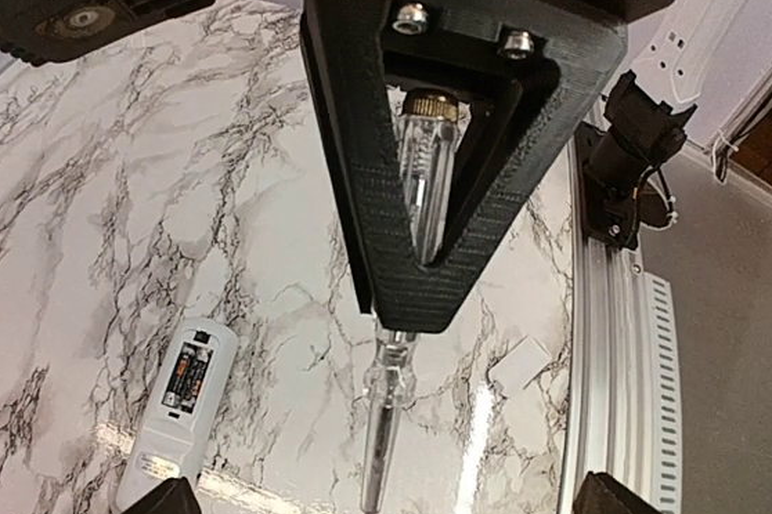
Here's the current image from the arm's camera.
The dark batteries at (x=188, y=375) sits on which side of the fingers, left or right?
left
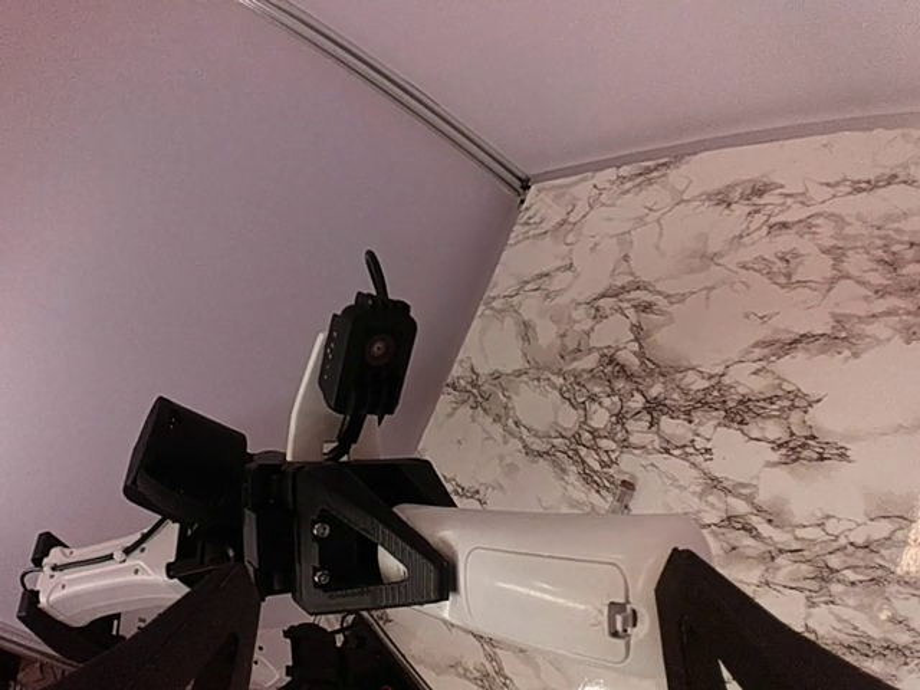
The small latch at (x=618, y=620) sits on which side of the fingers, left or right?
right
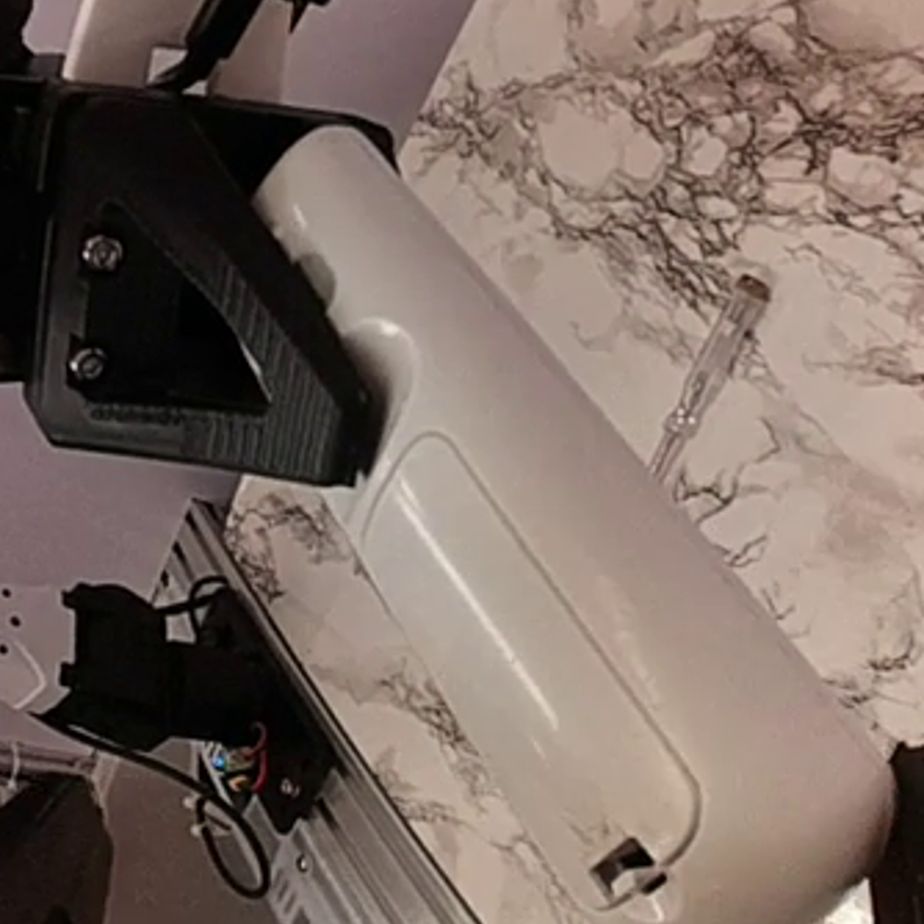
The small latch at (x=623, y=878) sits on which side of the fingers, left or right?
right
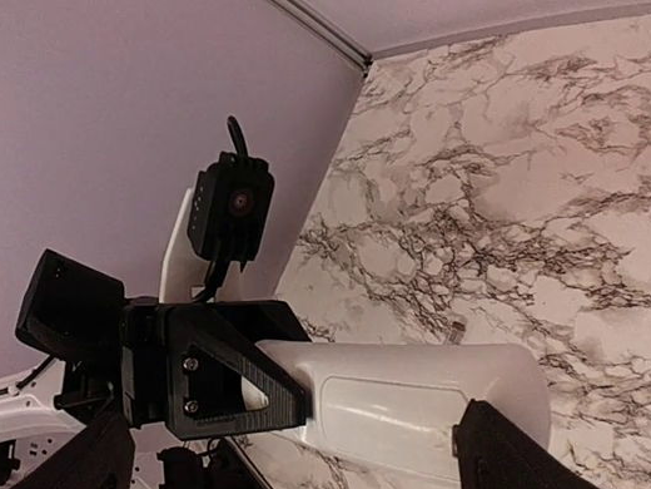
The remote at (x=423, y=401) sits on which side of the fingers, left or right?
right
